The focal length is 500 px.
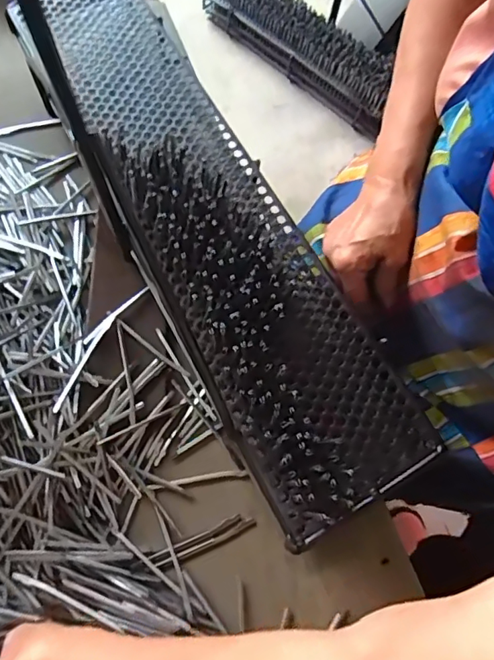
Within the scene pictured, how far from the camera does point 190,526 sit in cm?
48.5

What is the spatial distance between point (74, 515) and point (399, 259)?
0.367 meters

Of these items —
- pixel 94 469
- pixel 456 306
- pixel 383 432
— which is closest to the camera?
pixel 456 306

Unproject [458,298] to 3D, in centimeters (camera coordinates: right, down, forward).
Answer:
(15.8, -2.6, 38.3)

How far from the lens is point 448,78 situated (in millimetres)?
328

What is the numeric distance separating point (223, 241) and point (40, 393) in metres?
0.228

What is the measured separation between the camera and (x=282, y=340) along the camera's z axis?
0.434 metres

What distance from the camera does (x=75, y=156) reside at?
1.801 feet

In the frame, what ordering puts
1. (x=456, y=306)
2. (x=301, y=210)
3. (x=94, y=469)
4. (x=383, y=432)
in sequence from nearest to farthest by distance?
(x=456, y=306) → (x=383, y=432) → (x=94, y=469) → (x=301, y=210)

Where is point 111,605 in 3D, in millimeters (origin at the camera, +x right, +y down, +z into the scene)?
(-118, 229, 461)

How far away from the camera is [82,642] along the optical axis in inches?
14.77

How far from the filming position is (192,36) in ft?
4.007

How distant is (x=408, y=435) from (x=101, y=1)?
21.55 inches

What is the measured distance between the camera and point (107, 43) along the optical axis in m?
0.488

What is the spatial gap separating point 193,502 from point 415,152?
14.62 inches

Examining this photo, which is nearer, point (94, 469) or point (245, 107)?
point (94, 469)

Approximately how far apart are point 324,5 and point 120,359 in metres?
1.262

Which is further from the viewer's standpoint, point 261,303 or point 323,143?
point 323,143

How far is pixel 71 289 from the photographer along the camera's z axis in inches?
20.14

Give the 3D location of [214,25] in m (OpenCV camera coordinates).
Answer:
(-0.087, -0.820, 1.220)

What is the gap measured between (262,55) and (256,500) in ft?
3.604

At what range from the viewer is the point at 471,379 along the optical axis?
0.449 m

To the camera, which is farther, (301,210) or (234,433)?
(301,210)
